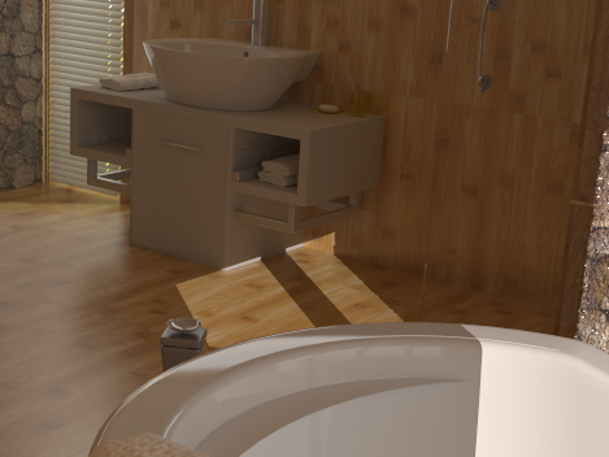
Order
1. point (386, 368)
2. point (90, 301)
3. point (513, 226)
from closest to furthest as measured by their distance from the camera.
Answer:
point (386, 368)
point (513, 226)
point (90, 301)

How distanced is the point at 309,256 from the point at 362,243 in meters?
0.21

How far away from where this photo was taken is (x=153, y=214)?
4372 millimetres

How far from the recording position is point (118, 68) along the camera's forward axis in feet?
16.4

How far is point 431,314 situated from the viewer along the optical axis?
11.3 feet

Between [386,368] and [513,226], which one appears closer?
[386,368]

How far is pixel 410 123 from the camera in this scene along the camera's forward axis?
4242mm

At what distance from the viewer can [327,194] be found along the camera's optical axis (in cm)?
407

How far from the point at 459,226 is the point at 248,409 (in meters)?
2.04

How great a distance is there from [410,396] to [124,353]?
189 centimetres

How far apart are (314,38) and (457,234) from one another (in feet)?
4.34

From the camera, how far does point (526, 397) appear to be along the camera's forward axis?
1.58 m

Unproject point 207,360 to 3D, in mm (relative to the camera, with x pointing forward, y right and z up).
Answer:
(1457, -124, -167)

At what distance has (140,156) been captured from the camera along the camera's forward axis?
4.36 metres

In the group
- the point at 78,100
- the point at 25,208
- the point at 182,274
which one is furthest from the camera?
the point at 25,208

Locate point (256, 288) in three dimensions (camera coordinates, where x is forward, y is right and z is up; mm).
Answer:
(4034, -169, -212)

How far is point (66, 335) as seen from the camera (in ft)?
11.4

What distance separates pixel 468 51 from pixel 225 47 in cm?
146

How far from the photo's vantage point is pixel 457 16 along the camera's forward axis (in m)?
3.23

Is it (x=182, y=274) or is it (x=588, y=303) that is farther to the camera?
(x=182, y=274)

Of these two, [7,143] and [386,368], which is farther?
[7,143]

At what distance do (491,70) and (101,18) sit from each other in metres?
2.29

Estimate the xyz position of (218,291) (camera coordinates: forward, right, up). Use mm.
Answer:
(3979, -297, -218)
